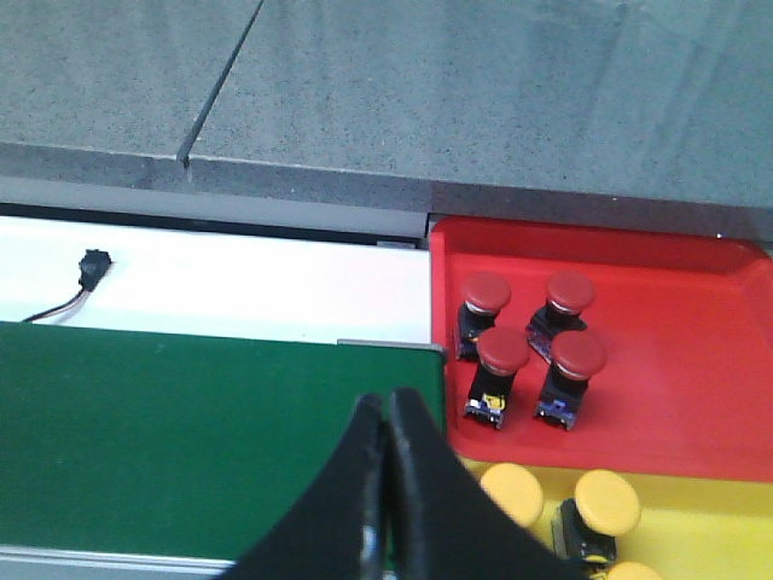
Question: Could you tell me whether the red button near x=503, y=347 would fit into a gap 20 millimeters wide?
Answer: no

Question: checking depth order, the red tray near x=680, y=401 or the red button near x=503, y=347 nearer the camera?
Answer: the red button

Question: For the log: distance between the yellow button near x=608, y=500 and the red button near x=503, y=347 in mm?
Answer: 116 millimeters

Question: Where along the depth axis is the yellow tray near x=704, y=528, counting from the camera in mm?
Answer: 416 millimeters

Question: Checking: how far is the yellow button near x=608, y=500 from my camera right now in mm?
Answer: 349 millimeters

